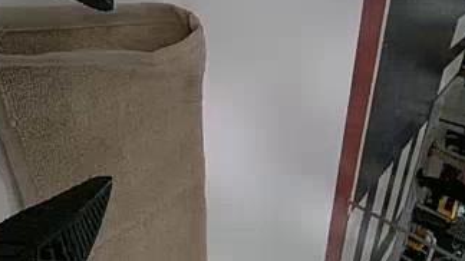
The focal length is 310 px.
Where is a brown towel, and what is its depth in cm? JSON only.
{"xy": [91, 75], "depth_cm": 23.2}
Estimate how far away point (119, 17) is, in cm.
23.5
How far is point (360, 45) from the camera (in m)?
2.62
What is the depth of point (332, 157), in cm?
64.2
